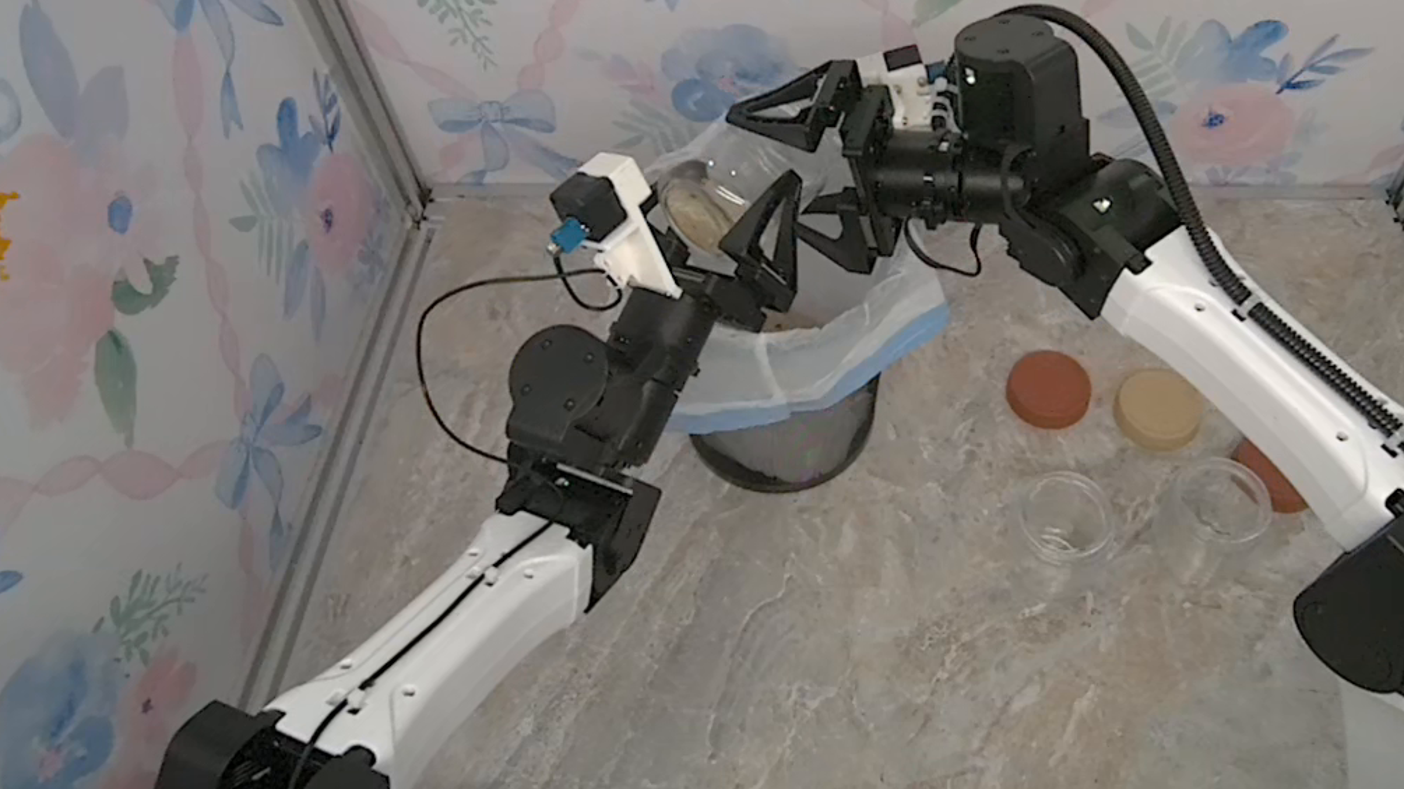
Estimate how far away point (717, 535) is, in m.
0.962
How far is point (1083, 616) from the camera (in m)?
0.912
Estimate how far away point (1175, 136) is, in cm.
121.0
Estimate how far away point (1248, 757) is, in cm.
84.4
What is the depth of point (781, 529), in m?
0.968
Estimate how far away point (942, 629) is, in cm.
90.9
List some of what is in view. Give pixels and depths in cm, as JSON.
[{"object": "glass jar with rice", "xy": [1058, 514], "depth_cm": 95.9}]
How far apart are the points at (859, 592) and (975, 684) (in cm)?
12.7
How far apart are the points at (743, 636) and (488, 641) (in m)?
0.415
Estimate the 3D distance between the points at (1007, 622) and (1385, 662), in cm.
42.1
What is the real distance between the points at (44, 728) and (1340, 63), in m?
1.279
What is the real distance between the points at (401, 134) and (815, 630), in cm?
73.8
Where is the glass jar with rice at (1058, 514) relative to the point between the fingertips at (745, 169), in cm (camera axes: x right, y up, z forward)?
26.1, -28.4, 26.1
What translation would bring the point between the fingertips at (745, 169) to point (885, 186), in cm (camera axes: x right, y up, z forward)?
9.2, -1.6, -4.0
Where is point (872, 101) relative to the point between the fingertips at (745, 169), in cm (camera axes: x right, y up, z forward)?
8.4, 3.7, -4.4
